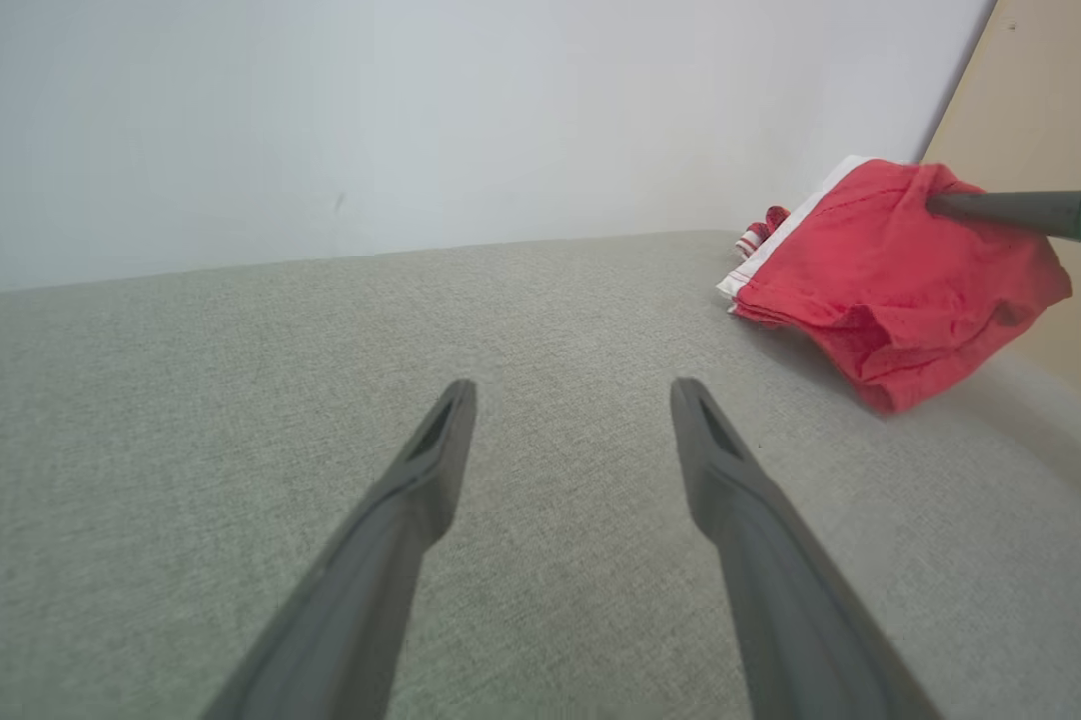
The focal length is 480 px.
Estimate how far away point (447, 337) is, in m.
0.245
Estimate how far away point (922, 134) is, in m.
1.021
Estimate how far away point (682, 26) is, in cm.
57.6
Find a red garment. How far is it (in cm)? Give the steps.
Position in the image: (915, 288)
Opposite edges: (809, 215), (994, 351)
Span in the image = √((994 − 809)² + (351 − 215)²) = 230 px
Physical span ≈ 13.7 cm
Depth = focal length × physical span / span in the image = 480 × 13.7 / 230 = 28.6 cm
